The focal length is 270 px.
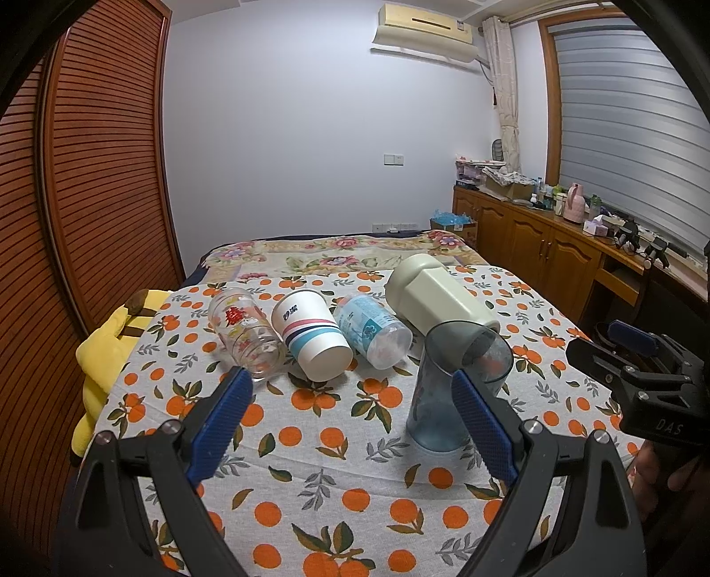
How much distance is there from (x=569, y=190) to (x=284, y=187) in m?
2.067

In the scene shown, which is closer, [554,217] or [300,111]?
[554,217]

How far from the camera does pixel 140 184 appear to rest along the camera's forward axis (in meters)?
0.782

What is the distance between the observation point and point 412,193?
224.2cm

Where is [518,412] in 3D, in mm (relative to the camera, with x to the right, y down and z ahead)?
(174, 123, 229)

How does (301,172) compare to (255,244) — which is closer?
(255,244)

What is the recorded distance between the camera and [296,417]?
0.235 meters

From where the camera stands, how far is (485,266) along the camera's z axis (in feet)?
1.791

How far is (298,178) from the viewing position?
2.021 metres

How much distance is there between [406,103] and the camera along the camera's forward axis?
71.75 inches

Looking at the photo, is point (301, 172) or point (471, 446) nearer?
point (471, 446)

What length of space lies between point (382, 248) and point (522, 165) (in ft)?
5.179

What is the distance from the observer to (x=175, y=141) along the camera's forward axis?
5.301 feet

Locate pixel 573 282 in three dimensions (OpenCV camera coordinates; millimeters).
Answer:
(1198, -71, 1123)

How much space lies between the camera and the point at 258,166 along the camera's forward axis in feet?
6.237

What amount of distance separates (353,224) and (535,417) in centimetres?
221.9

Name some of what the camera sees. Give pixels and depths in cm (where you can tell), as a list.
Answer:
- louvred wardrobe (89, 177)
- translucent blue cup (445, 392)
- printed glass (246, 333)
- striped paper cup (313, 334): 26.1 cm
- yellow plush (102, 355)
- wooden sideboard (554, 248): 124.7 cm

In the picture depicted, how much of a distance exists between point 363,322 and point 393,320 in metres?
0.032
